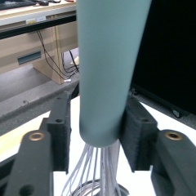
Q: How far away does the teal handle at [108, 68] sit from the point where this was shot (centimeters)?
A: approximately 7.2cm
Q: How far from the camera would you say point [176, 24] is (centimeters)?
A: approximately 91.0cm
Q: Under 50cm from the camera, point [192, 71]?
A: no
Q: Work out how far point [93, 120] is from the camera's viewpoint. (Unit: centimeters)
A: approximately 8.8cm
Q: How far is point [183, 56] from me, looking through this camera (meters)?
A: approximately 0.955m
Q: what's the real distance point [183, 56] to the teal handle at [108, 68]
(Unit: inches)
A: approximately 39.3in
